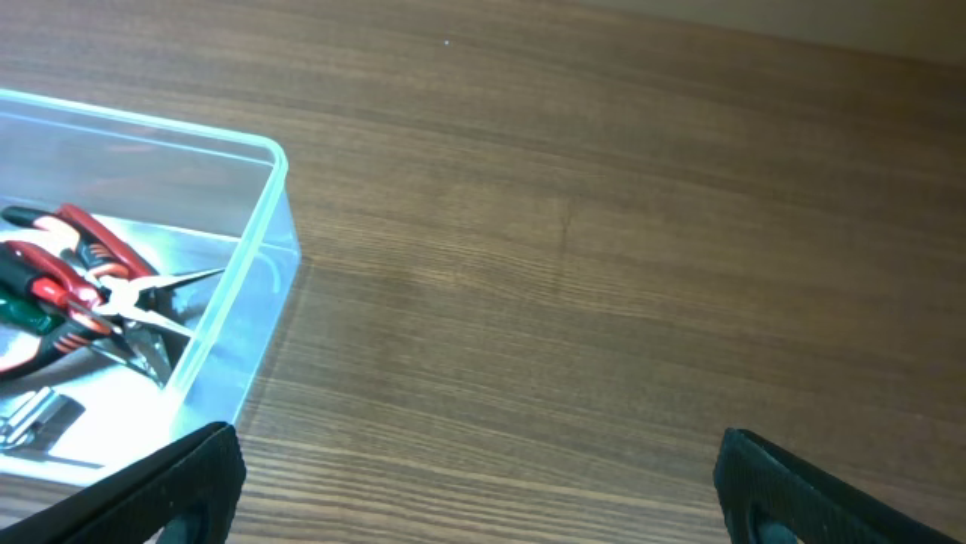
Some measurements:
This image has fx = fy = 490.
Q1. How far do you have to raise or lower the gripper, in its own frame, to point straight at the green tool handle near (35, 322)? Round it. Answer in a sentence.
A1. Shift 3in down.

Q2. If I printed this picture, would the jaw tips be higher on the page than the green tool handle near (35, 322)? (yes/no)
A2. No.

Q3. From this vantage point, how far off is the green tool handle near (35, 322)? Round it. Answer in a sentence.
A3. It's 12in away.

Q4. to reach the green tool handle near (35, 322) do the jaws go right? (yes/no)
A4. No

